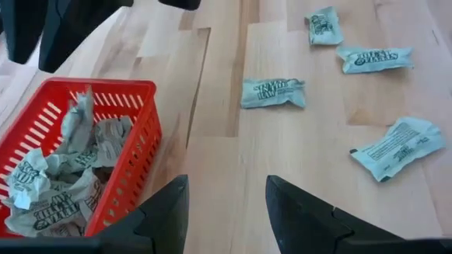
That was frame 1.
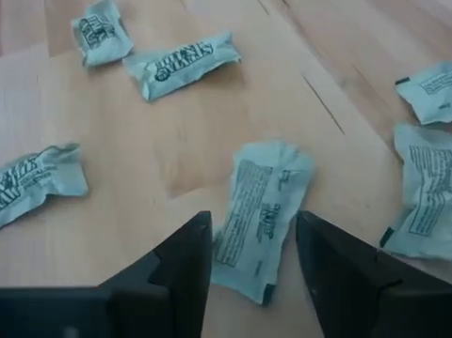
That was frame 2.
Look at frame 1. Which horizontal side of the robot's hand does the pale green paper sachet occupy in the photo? Right.
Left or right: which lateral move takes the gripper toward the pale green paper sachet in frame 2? Left.
